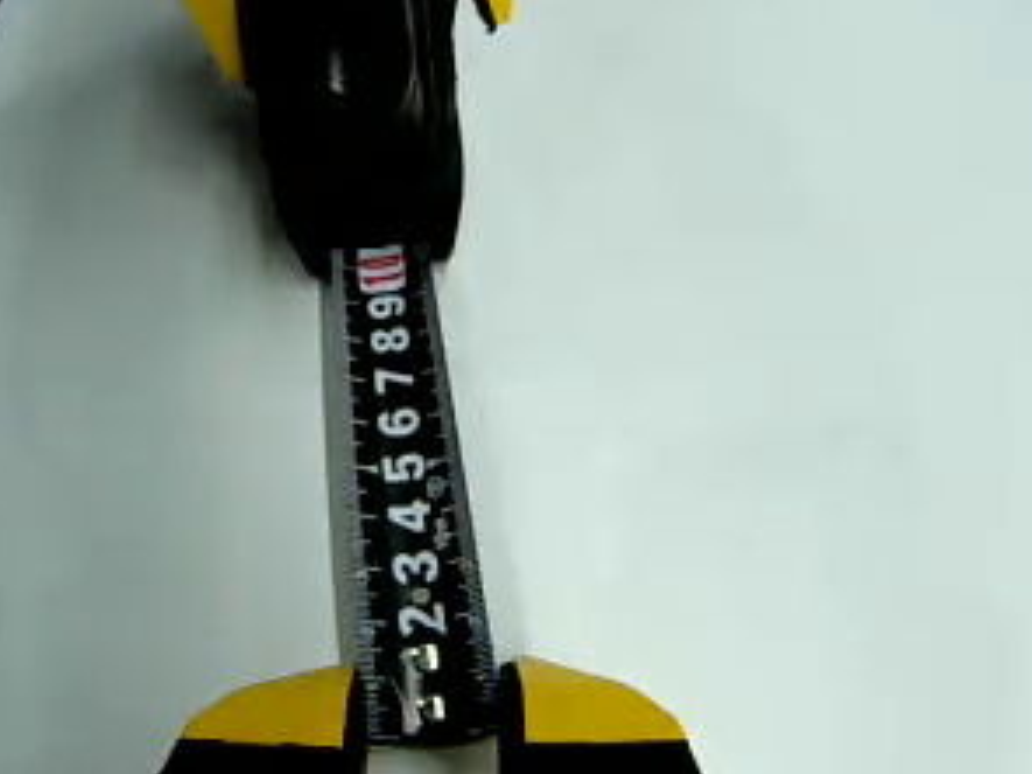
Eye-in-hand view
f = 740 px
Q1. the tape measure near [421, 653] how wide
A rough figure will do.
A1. 1 in

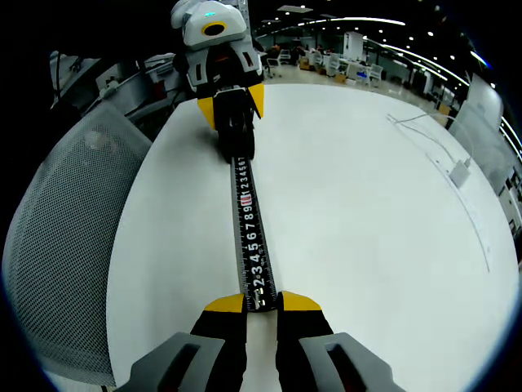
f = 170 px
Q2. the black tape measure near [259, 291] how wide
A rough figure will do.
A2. 1 in

